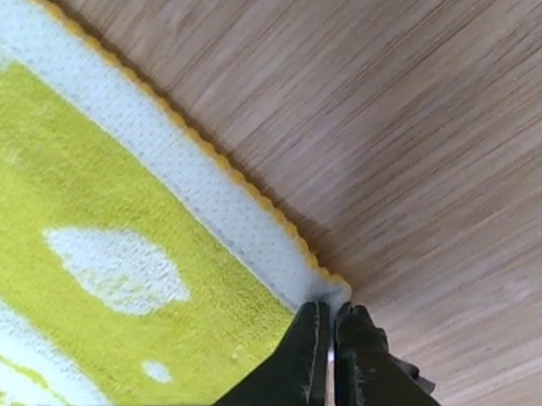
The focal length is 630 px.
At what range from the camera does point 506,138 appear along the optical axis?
11.8cm

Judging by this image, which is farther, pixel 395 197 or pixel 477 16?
pixel 395 197

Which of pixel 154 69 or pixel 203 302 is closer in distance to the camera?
pixel 154 69

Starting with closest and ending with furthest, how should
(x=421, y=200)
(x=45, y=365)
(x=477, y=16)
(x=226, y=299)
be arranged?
(x=477, y=16)
(x=421, y=200)
(x=226, y=299)
(x=45, y=365)

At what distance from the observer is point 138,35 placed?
0.427 ft

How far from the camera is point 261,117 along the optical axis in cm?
13.2

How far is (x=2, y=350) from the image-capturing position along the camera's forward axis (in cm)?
19.7

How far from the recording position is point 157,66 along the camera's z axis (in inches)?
5.22

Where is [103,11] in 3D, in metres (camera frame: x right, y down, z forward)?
(-0.032, -0.037, 0.129)

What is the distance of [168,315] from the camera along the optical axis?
16.6 centimetres

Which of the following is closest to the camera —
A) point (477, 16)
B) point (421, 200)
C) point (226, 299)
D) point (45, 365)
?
point (477, 16)

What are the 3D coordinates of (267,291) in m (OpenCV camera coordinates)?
(-0.001, 0.022, 0.153)

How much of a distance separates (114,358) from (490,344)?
4.12 inches

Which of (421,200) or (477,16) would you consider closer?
(477,16)

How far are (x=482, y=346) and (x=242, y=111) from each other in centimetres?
8.2

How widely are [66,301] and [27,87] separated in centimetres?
6.1

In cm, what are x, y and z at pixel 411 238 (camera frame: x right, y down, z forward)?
(3.2, 0.8, 13.8)

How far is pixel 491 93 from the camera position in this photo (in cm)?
11.4

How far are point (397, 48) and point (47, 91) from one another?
7.5 centimetres

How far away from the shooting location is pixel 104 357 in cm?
18.3

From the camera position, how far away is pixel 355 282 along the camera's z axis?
15.0cm

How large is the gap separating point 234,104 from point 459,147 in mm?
47

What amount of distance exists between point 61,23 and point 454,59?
7.7cm
